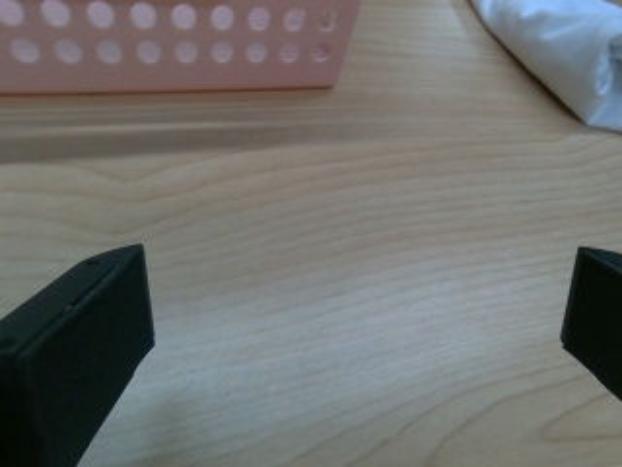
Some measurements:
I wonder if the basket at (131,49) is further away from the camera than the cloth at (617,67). Nope.
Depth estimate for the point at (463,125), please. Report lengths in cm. 21.7
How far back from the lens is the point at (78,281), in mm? 72
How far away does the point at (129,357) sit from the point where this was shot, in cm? 8.0
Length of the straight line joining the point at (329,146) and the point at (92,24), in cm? 10.6
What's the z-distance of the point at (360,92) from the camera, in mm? 220
